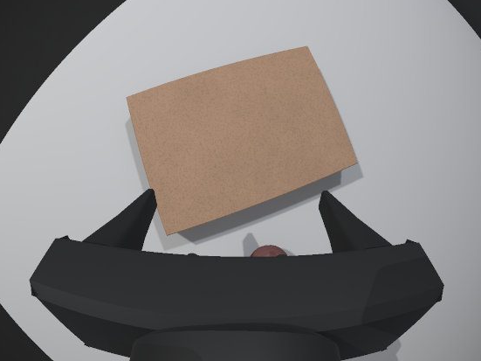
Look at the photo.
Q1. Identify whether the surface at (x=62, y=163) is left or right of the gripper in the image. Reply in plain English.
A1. Left.

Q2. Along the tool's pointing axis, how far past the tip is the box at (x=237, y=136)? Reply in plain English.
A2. 9.3 cm ahead.

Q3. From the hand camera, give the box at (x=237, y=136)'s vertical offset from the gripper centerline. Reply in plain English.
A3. About 0.1 cm up.

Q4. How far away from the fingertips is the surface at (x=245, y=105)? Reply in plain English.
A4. Around 11.6 cm, I'd say.

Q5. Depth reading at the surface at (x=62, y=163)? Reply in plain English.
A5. Its depth is about 25.4 cm.

